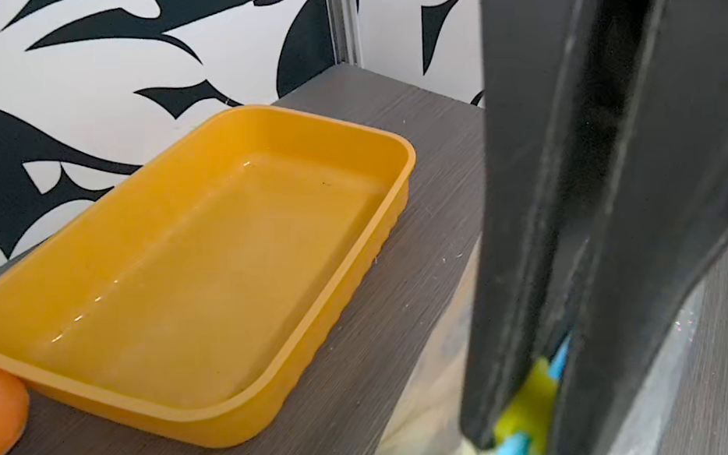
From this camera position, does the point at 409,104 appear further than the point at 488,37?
Yes

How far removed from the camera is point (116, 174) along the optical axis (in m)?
0.703

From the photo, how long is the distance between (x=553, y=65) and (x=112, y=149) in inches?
27.38

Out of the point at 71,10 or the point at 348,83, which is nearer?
the point at 71,10

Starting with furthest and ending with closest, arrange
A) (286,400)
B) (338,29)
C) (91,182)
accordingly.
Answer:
(338,29)
(91,182)
(286,400)

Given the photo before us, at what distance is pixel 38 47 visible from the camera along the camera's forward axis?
60.7 cm

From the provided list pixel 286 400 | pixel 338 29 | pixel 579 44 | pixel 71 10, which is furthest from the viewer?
pixel 338 29

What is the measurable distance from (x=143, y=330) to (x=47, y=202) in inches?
8.16

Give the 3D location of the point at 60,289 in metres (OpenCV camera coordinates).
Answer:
(-0.243, 0.048, 0.535)

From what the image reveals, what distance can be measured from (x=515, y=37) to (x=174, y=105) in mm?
723

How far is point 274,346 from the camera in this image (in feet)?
1.641

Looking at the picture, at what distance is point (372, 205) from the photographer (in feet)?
2.025

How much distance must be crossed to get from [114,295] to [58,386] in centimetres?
15.7

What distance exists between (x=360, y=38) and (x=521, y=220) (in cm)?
91.0

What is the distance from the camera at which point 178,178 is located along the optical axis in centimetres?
62.3

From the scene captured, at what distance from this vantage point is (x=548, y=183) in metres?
0.066

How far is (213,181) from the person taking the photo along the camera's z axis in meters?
0.661

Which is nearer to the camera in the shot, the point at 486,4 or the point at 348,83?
the point at 486,4

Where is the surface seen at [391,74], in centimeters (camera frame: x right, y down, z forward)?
(5.8, -25.2, 92.9)

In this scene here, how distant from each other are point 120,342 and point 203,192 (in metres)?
0.183

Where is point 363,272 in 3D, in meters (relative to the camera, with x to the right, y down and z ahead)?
(0.007, 0.040, 0.532)

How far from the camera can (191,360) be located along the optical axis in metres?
0.503

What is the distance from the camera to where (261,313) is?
527mm
